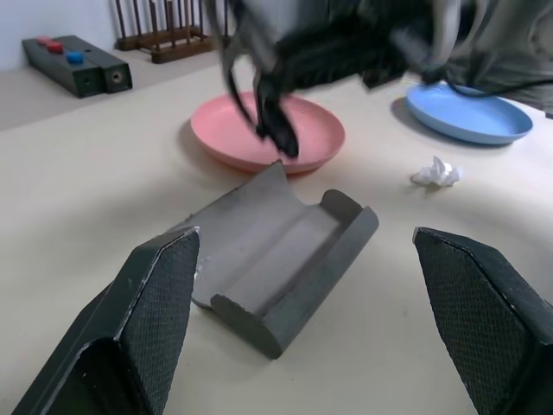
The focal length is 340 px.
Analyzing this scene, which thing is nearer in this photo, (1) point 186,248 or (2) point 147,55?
(1) point 186,248

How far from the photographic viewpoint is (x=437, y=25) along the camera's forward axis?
185mm

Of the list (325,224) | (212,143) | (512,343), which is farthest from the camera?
(212,143)

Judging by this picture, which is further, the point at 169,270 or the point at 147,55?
the point at 147,55

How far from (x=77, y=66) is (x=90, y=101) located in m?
0.056

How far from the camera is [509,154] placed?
1.563 ft

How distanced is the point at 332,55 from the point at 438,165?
26.7 centimetres

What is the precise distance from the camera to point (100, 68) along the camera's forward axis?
49.0cm

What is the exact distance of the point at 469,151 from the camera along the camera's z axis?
1.548 feet

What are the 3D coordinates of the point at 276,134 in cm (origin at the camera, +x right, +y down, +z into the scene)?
(0.0, -5.2, 23.7)

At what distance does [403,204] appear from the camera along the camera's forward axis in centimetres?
36.0

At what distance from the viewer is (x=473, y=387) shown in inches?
2.85

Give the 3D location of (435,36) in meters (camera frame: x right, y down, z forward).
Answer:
(0.089, -0.097, 0.189)

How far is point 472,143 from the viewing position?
49.3 centimetres

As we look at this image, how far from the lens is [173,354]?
7.7cm

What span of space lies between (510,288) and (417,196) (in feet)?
1.071

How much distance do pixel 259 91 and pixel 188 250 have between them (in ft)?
0.481

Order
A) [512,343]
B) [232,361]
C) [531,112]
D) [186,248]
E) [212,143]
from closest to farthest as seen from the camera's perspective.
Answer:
[512,343]
[186,248]
[232,361]
[212,143]
[531,112]

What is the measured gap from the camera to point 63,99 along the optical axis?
48.1 centimetres

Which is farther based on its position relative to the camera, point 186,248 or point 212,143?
point 212,143

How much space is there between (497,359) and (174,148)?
15.17 inches

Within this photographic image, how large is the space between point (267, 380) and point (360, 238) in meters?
0.128

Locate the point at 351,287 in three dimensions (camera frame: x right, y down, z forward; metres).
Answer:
(0.058, 0.061, 0.269)
